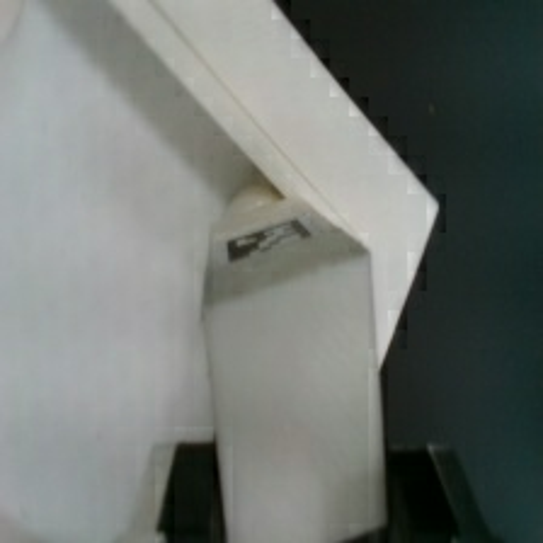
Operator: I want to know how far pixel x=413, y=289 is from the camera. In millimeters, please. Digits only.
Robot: 169
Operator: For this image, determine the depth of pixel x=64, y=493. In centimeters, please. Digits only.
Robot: 15.8
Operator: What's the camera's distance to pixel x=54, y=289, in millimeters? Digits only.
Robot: 147
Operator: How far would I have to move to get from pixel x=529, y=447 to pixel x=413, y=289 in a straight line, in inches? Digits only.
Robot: 3.1
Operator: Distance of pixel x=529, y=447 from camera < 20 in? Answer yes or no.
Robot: yes
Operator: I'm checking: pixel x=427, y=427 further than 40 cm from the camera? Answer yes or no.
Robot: no
